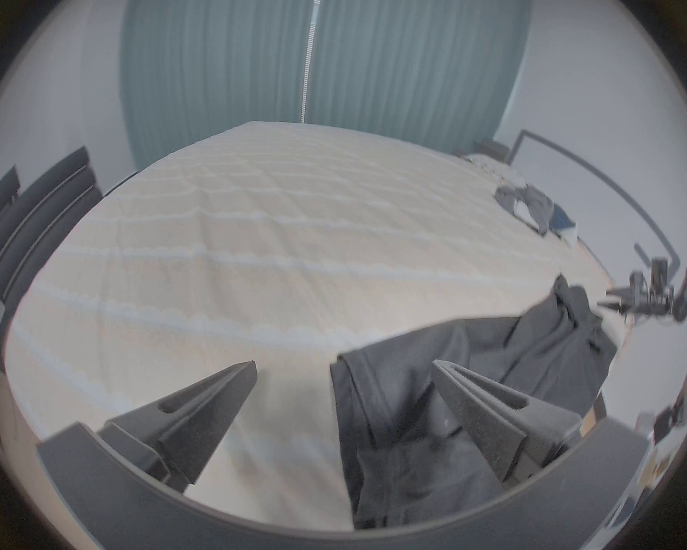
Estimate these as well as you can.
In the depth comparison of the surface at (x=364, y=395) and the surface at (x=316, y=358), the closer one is the surface at (x=364, y=395).
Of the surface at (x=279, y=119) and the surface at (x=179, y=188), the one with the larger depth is the surface at (x=279, y=119).
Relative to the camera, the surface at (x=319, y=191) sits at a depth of 303 millimetres.
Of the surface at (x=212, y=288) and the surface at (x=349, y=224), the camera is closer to the surface at (x=212, y=288).
